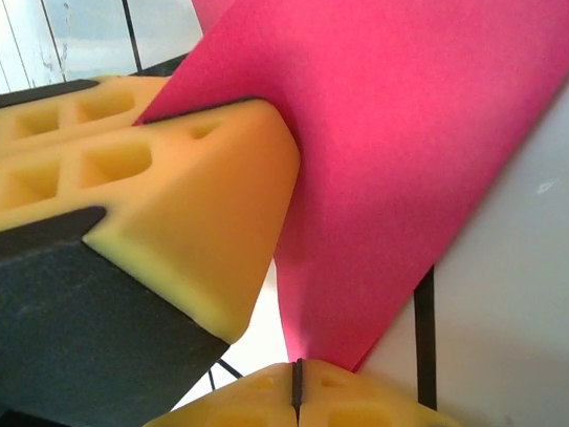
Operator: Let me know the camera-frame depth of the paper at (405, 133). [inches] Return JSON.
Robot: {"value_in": 2.4}
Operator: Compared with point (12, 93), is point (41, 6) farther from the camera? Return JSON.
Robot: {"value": true}
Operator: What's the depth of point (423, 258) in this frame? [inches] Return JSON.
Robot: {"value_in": 2.6}
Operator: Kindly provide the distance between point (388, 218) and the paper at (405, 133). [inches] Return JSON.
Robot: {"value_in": 0.6}
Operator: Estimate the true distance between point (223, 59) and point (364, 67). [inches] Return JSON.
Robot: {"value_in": 0.9}
